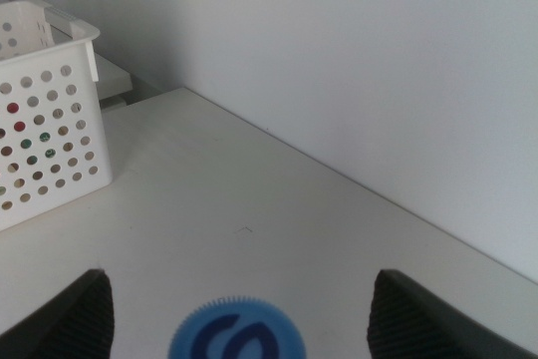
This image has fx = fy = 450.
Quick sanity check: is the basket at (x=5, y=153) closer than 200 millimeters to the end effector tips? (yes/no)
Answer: no
